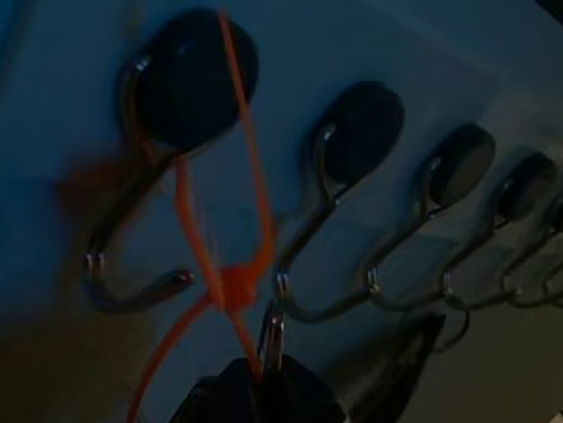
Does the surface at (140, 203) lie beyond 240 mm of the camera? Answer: No
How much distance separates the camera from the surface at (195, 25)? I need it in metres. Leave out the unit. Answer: 0.097
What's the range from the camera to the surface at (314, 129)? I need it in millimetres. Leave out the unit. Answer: 129
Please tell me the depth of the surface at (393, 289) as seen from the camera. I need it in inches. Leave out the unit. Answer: 7.6
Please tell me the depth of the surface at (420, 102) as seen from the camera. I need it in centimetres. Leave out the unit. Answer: 14.5
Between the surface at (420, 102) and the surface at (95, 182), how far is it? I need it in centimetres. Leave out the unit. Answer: 6.7
